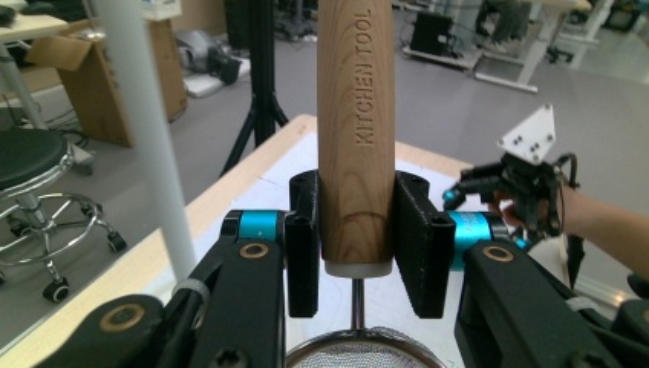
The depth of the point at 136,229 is 132 cm.
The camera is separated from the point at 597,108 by 286 cm.
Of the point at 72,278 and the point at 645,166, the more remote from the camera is the point at 645,166.
